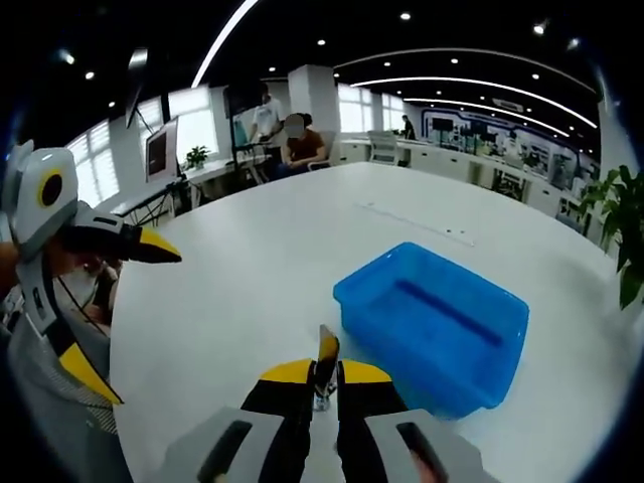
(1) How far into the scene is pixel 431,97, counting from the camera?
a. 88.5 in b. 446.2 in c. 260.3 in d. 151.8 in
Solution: d. 151.8 in
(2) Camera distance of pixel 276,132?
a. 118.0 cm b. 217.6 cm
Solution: b. 217.6 cm
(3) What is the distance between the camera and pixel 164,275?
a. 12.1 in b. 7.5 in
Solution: a. 12.1 in
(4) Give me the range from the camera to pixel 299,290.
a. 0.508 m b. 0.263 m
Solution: b. 0.263 m
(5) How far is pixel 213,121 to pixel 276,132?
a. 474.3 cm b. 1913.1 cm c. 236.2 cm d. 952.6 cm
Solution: c. 236.2 cm
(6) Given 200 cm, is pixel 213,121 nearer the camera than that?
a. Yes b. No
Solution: b. No
